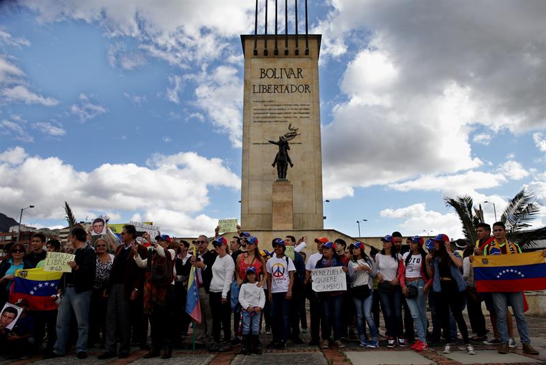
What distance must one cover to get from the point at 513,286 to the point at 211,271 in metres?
4.47

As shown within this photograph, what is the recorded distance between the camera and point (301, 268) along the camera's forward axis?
6562 mm

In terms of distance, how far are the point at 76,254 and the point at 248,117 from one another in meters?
19.6

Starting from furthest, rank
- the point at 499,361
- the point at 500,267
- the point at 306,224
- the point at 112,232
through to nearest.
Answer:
the point at 306,224, the point at 112,232, the point at 500,267, the point at 499,361

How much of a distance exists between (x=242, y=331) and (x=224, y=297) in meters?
0.56

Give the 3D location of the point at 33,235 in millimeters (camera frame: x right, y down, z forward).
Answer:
(-3861, 848, 6254)

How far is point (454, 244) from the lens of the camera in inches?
337

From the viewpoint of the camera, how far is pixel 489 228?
20.1ft

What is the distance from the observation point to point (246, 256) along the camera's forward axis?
615 cm

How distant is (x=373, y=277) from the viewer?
20.2ft

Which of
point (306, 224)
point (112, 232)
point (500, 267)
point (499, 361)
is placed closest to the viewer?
point (499, 361)

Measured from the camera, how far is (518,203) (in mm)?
12852

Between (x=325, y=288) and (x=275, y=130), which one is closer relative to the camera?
(x=325, y=288)

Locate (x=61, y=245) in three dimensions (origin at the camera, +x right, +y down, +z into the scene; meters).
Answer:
(-3.88, 1.16, 7.09)

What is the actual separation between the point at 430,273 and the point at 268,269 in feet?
8.12

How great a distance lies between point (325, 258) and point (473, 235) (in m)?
9.68

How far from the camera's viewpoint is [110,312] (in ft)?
18.5

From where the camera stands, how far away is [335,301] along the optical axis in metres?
5.86

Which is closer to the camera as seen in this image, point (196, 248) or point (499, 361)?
point (499, 361)

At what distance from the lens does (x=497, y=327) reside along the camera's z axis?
588 centimetres

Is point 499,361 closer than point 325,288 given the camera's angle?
Yes

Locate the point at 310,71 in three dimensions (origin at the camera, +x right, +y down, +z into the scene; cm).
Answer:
(246, -732, 2564)

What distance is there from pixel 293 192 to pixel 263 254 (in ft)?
54.2
